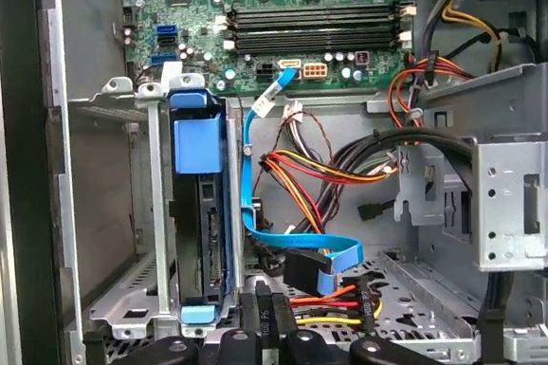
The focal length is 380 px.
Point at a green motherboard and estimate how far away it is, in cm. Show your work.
Location: (243, 7)
Edges: (124, 14), (398, 14)
Apparent span = 398 - 124 = 274 px
True span ≈ 22.6 cm
Distance = focal length * true span / apparent span = 380 * 22.6 / 274 = 31.3 cm
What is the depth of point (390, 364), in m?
0.097
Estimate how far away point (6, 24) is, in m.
0.166
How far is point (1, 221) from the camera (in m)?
0.354
